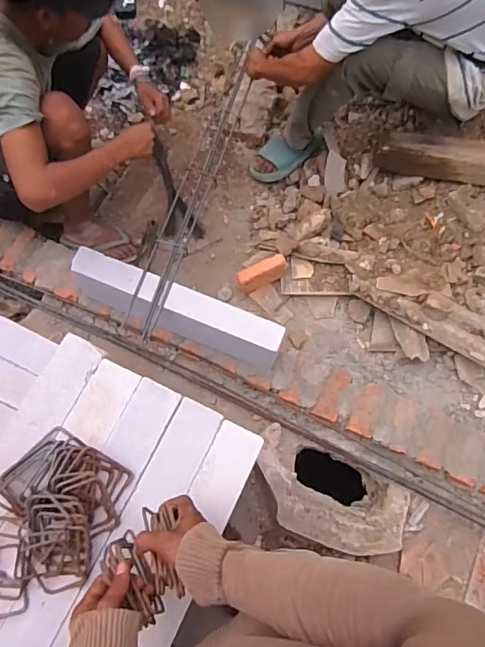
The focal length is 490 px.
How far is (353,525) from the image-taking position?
4.285ft

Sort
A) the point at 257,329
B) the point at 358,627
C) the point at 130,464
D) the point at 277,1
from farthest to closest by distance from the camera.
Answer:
1. the point at 277,1
2. the point at 257,329
3. the point at 130,464
4. the point at 358,627

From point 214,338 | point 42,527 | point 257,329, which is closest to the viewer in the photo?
point 42,527

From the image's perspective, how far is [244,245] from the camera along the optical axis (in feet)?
5.199

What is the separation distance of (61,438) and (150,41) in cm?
157.2

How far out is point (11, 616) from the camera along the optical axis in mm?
683

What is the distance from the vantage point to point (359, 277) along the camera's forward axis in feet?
4.820

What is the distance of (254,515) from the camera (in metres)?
1.351

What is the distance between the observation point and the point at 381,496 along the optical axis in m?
1.402

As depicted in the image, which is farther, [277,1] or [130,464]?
[277,1]

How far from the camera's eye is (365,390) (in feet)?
4.561

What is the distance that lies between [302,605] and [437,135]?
1430mm

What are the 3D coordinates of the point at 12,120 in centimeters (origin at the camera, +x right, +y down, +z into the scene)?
(-49.4, -43.6, 105.1)

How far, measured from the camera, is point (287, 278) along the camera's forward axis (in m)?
1.528

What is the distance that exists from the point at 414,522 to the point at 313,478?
0.317m

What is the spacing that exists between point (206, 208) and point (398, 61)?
696mm

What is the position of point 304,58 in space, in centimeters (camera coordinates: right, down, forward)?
(15.9, -67.9, 124.5)

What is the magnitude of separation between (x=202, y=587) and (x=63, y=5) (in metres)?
1.111

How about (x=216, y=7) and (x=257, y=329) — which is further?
(x=216, y=7)

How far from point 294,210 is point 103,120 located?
2.445ft

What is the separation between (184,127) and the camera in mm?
1667

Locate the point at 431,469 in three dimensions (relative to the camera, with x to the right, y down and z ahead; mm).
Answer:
(532, 411, 1361)

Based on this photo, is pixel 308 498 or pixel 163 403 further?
pixel 308 498
